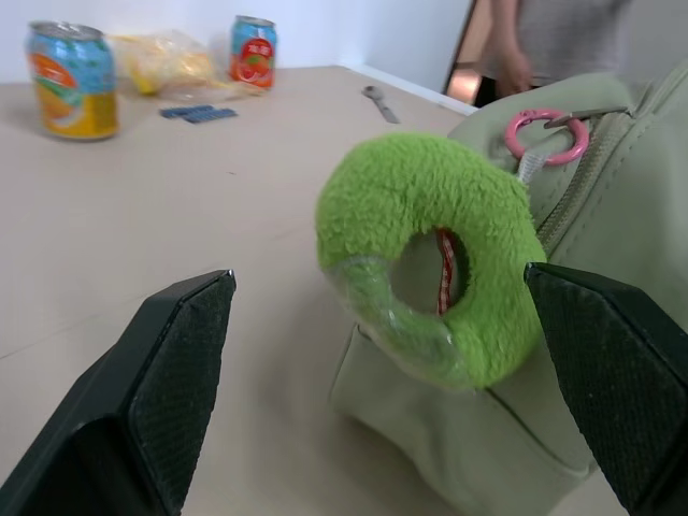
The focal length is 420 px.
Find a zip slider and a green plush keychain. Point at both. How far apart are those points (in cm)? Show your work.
Zip slider: pixel (576, 115), depth ≈ 13.4 cm
Green plush keychain: pixel (400, 187), depth ≈ 11.6 cm
Offset in the image plane ≈ 6.5 cm
Depth offset = 13.4 - 11.6 = 1.8 cm
Total distance = √(offset in the image plane² + depth offset²) = √(6.5² + 1.8²) = 6.7 cm
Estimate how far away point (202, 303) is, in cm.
8.4
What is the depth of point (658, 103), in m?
0.125
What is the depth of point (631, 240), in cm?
11.7
